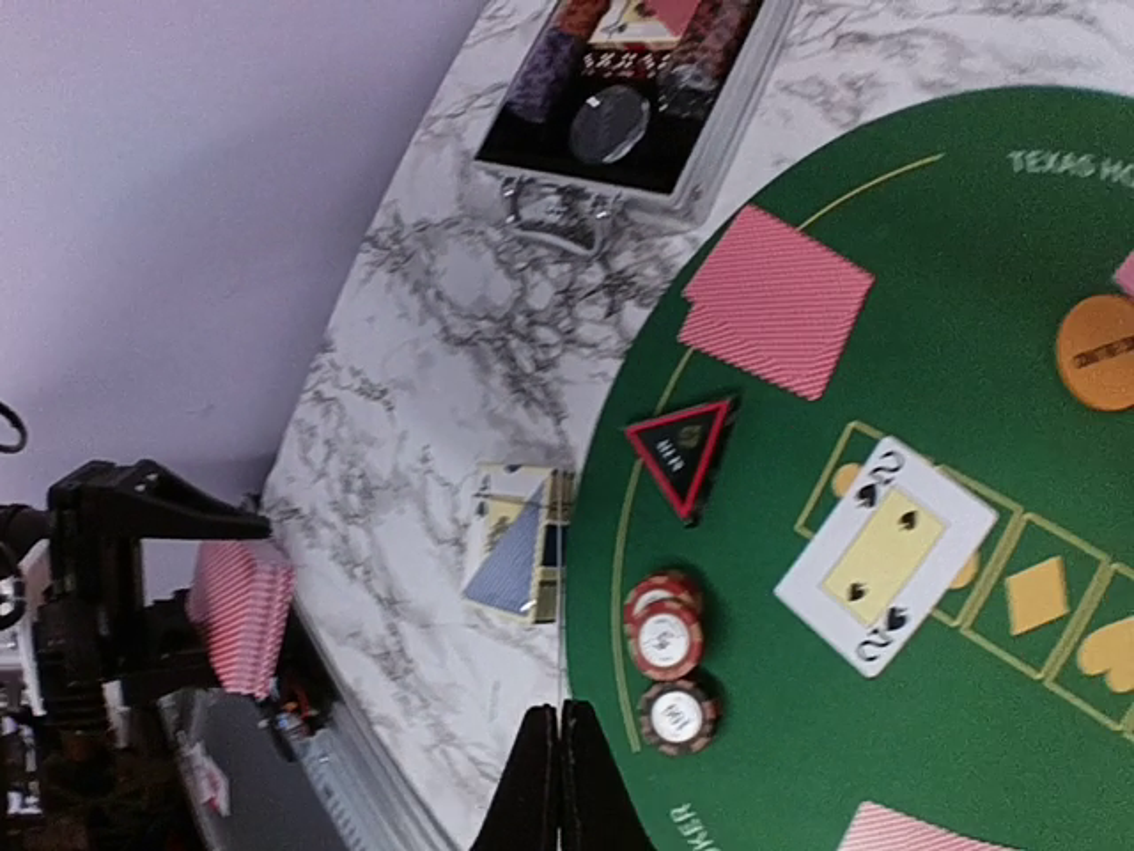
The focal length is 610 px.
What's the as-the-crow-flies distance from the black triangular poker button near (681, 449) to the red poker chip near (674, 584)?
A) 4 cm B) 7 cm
B) 7 cm
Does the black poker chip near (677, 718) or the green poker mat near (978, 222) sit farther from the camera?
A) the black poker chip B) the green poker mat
A) the black poker chip
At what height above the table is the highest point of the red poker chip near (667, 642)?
2 cm
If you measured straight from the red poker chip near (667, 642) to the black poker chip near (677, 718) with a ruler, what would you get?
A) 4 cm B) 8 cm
A) 4 cm
